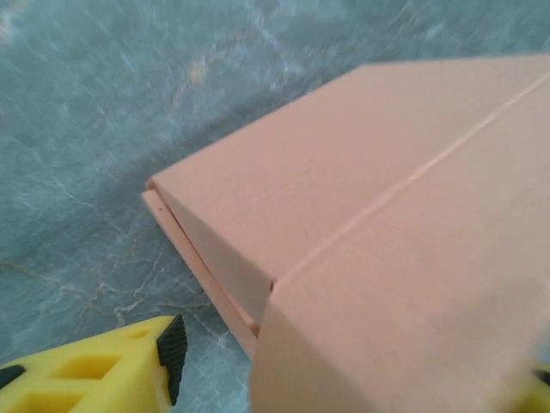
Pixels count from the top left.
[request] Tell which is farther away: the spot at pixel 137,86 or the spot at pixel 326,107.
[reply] the spot at pixel 137,86
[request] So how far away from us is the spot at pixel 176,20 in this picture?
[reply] around 9.0in
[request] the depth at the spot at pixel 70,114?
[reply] around 7.6in
